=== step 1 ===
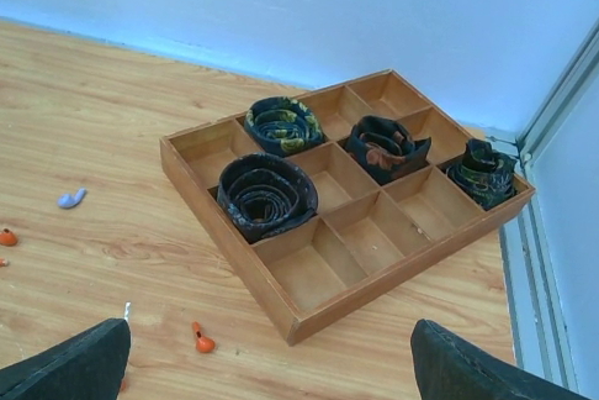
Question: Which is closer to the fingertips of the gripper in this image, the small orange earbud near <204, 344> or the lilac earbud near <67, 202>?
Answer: small orange earbud

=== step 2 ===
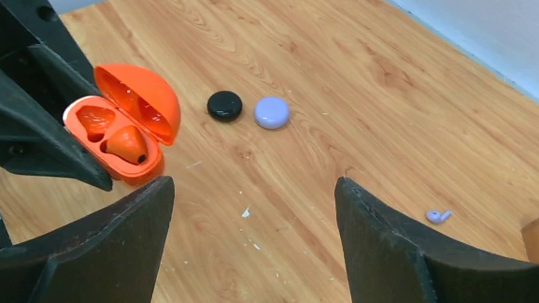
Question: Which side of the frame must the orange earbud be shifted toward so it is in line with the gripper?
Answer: right

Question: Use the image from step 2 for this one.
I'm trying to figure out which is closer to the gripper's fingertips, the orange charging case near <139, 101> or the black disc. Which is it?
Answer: orange charging case

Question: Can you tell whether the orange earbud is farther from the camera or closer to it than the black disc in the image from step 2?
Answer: closer

